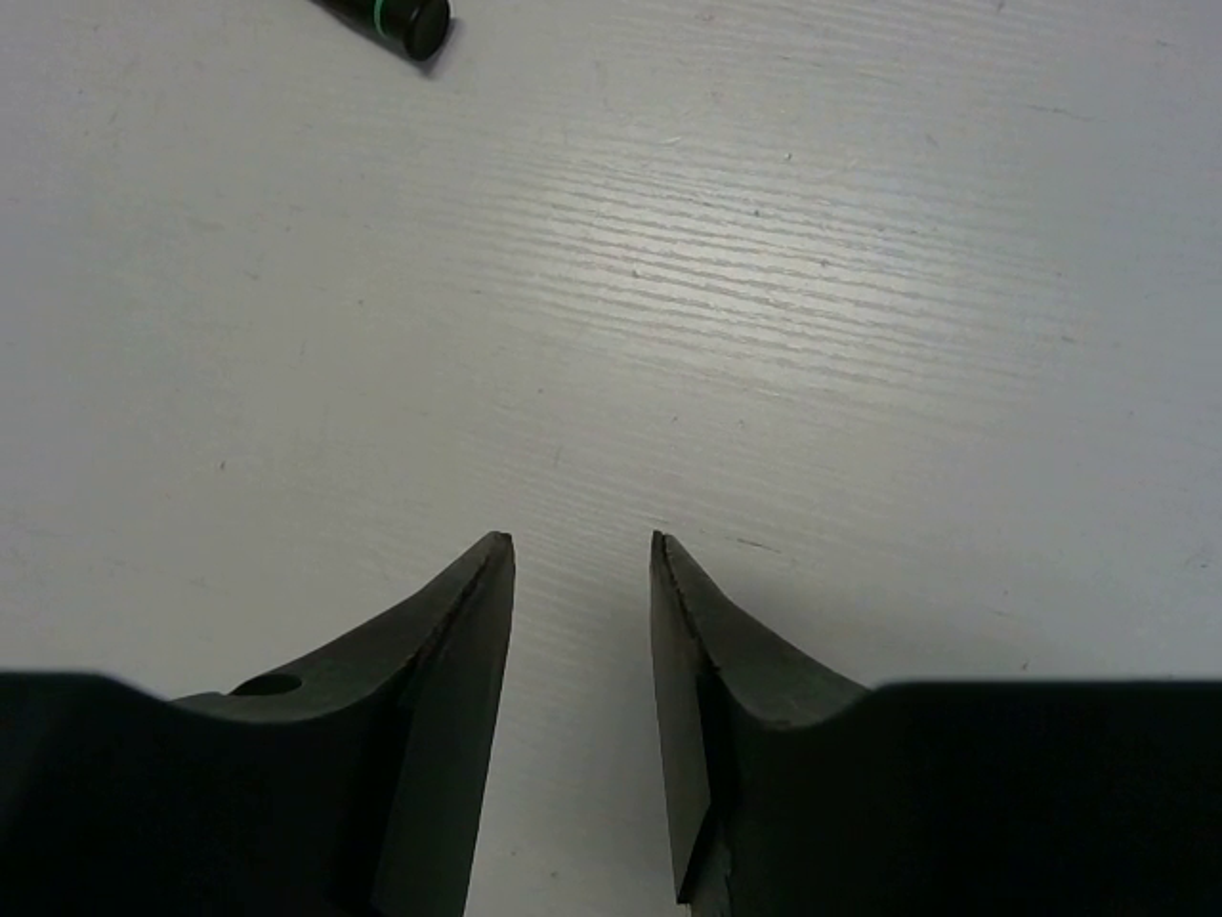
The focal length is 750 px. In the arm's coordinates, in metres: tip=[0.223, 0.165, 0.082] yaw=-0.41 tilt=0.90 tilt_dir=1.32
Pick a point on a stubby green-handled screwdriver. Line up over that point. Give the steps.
Stubby green-handled screwdriver: at (422, 27)
Spot straight below the gripper: (639, 527)
Gap right in the image ≈ -0.062 m
Gap up in the image ≈ 0.144 m
Image right, in the arm's axes = (cos(yaw), sin(yaw)) = (cos(-0.41), sin(-0.41)) = (0.917, -0.399)
Image up, in the arm's axes = (-sin(yaw), cos(yaw)) = (0.399, 0.917)
Move = gap right × image right + gap up × image up = -0.062 × (0.917, -0.399) + 0.144 × (0.399, 0.917) = (0.001, 0.157) m
Goal = tip + move = (0.223, 0.165) + (0.001, 0.157) = (0.224, 0.322) m
Distance to move = √(0.001² + 0.157²) = 0.157 m
Already lined up (within 0.02 m)? 0.157 ≥ 0.02, so no
